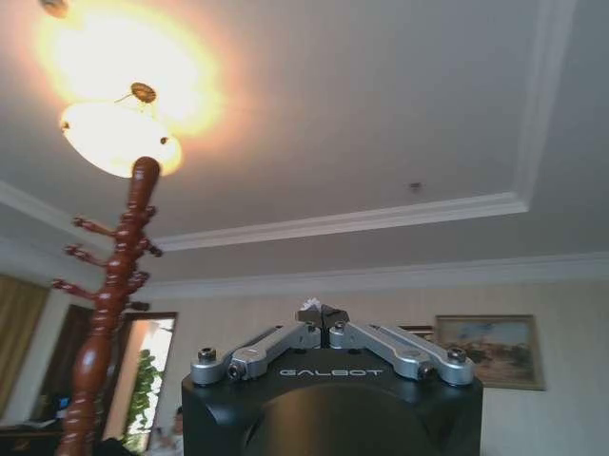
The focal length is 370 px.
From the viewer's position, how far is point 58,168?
9.317ft

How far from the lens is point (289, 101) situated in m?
2.044

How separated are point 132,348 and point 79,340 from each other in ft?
2.322

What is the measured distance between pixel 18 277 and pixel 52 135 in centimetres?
314.3

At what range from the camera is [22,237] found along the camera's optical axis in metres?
3.889

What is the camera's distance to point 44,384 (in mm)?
4117

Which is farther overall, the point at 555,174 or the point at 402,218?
the point at 402,218

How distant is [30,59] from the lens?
1.905m

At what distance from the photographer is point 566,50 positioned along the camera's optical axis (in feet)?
4.956

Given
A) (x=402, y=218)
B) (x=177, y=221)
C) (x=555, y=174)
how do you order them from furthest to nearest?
(x=177, y=221) → (x=402, y=218) → (x=555, y=174)

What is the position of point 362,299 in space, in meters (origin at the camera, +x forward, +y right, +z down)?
(3.887, 0.651, 0.724)

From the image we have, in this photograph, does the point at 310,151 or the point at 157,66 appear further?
the point at 310,151

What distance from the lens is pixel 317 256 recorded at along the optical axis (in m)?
3.704

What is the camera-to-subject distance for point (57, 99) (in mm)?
2154

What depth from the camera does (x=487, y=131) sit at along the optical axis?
2133mm

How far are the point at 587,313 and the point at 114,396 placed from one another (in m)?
5.206

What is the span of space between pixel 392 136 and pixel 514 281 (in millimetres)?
2078

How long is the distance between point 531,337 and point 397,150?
6.911 feet

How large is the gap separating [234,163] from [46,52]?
3.935 ft

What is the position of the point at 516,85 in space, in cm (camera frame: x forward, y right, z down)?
(182.8, 107.3, -71.8)

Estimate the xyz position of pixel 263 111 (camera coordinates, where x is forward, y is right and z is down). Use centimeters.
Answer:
(212.9, -20.9, -68.1)

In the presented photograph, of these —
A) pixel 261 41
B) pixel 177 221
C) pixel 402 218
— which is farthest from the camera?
pixel 177 221

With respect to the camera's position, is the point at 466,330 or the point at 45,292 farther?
the point at 45,292
